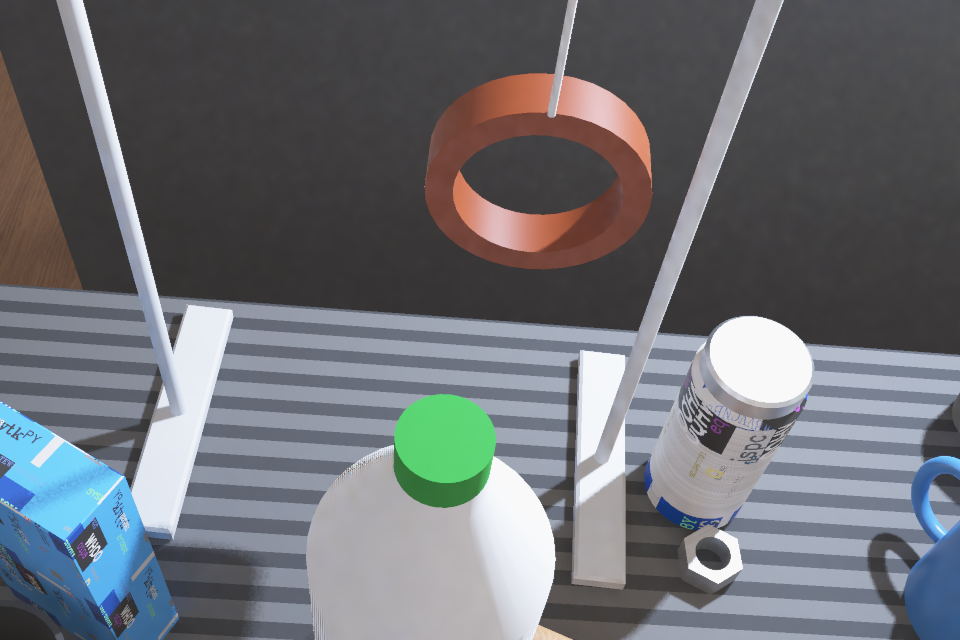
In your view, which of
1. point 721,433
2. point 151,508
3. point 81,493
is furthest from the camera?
point 151,508

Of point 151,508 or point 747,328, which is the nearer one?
point 747,328

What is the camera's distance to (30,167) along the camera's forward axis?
6.169ft

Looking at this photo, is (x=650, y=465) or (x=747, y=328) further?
(x=650, y=465)

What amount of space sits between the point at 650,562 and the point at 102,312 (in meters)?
0.386

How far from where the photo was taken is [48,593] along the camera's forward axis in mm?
532

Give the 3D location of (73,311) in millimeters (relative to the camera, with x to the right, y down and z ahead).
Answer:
(-267, -6, 704)

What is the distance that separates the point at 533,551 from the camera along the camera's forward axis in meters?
0.362

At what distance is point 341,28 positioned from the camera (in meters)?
0.822

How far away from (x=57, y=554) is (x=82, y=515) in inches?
1.14

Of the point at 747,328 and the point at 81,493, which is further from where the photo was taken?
the point at 747,328

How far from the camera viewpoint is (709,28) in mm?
812

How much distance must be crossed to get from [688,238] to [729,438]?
12.7 centimetres

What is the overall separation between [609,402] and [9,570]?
359 millimetres

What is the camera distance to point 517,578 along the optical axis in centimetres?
35.3

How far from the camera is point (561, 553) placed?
0.633 m

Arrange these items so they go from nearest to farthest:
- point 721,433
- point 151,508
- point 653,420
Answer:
point 721,433 < point 151,508 < point 653,420

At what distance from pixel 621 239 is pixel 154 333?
260mm

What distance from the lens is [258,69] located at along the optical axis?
857 mm

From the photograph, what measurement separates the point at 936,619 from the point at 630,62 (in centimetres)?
46.2

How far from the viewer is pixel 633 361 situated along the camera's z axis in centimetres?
56.8

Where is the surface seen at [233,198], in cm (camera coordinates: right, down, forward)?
(-22.6, -11.1, 98.0)

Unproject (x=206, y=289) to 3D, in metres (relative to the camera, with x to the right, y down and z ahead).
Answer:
(-0.279, -0.031, 1.092)
